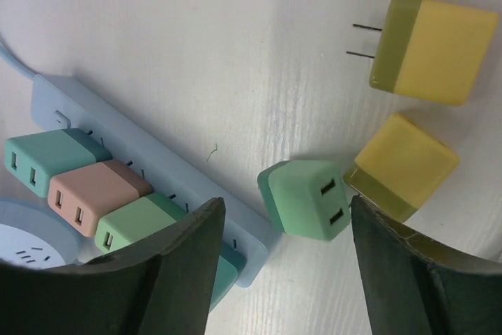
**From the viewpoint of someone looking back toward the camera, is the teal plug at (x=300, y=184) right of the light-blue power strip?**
no

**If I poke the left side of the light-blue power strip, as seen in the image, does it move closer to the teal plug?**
yes

